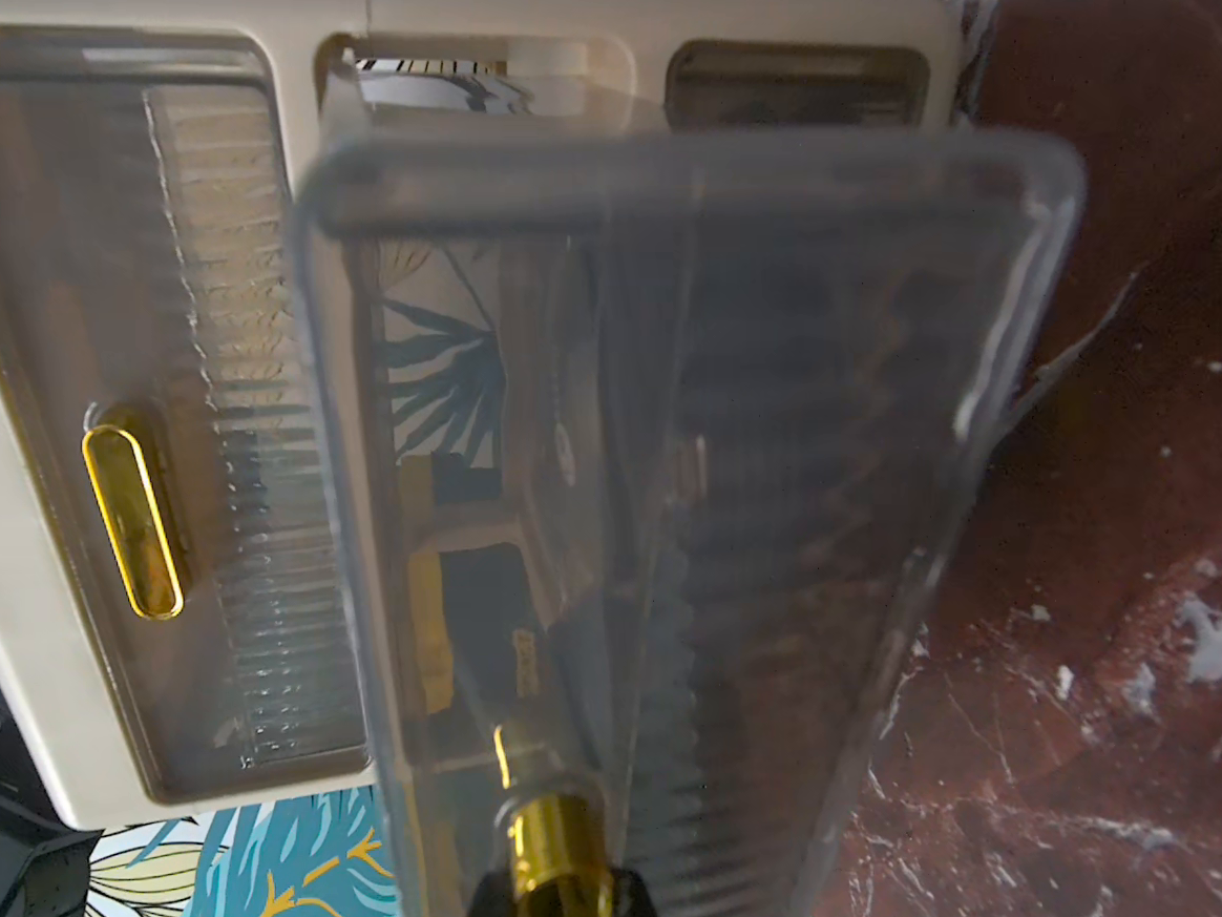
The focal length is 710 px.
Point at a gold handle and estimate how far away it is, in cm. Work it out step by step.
Location: (121, 457)
Edge pixels: (110, 419), (163, 619)
Size in the image = √((163 - 110)² + (619 - 419)²) = 207 px
True size ≈ 4.9 cm
Distance from the camera = focal length × true size / size in the image = 710 × 4.9 / 207 = 16.8 cm
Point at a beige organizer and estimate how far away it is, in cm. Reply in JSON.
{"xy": [43, 138], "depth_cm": 13.3}
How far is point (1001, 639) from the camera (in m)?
0.183
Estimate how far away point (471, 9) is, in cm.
13.2
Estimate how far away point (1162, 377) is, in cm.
13.8
